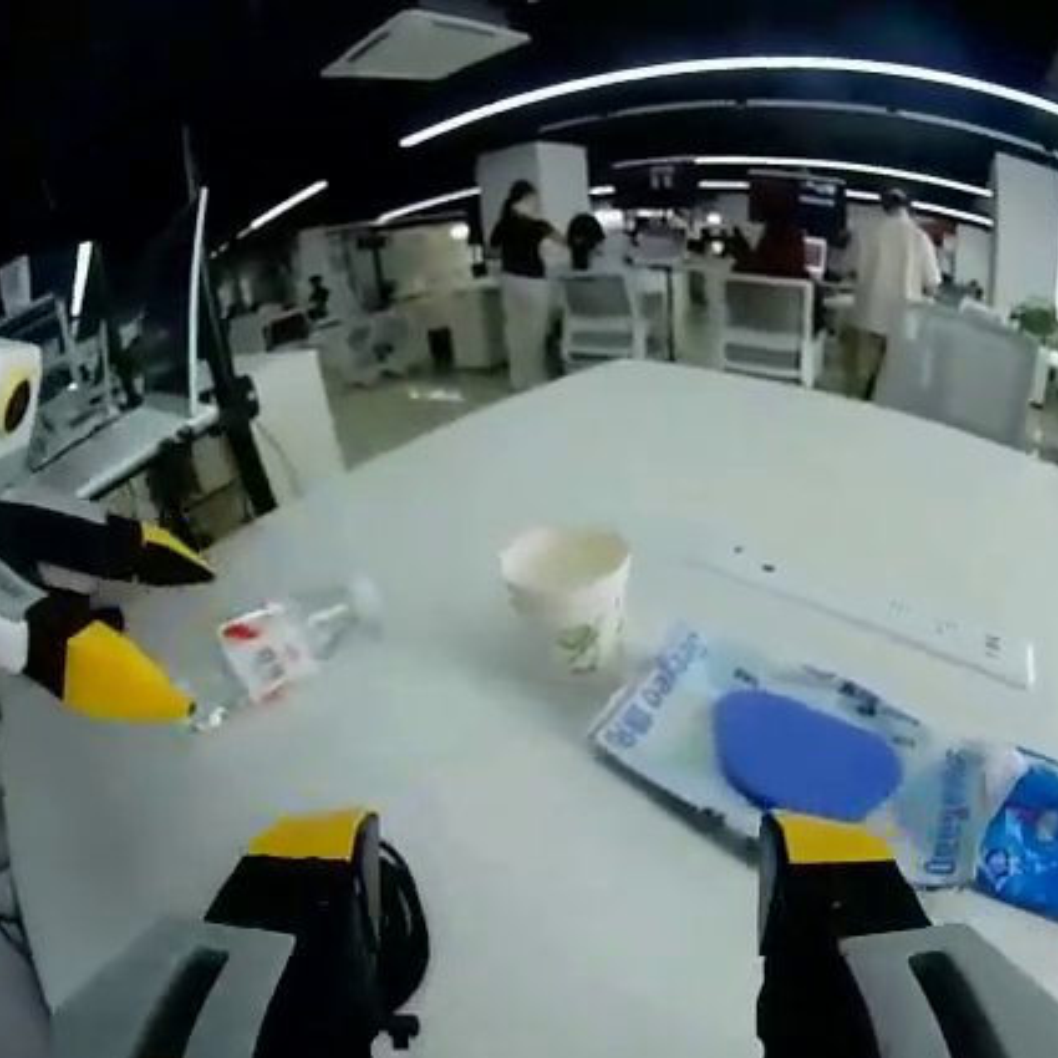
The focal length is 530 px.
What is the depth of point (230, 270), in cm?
372.1
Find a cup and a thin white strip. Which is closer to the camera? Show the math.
Cup: pixel (563, 573), depth ≈ 31.9 cm
Thin white strip: pixel (469, 192), depth ≈ 466.6 cm
Depths: 31.9 < 466.6
Closer to the camera: cup
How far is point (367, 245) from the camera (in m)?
4.491
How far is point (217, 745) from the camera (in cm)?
28.4
